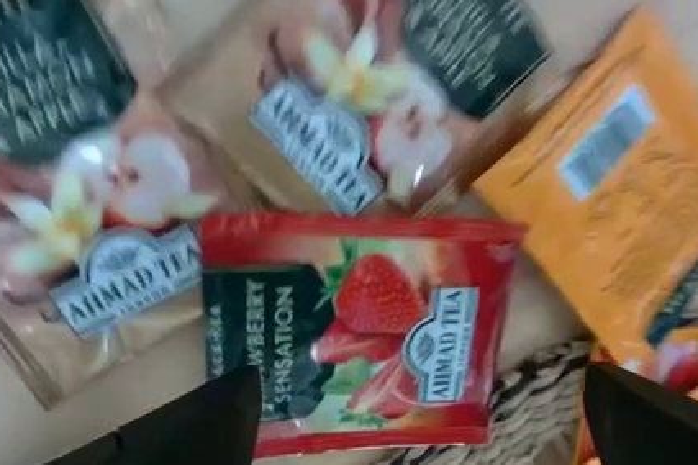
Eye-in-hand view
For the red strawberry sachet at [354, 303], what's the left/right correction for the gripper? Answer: Left by 0.016 metres.
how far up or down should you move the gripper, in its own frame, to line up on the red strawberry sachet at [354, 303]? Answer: Up by 0.010 metres.
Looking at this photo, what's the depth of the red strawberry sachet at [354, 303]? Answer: 0.128 metres.
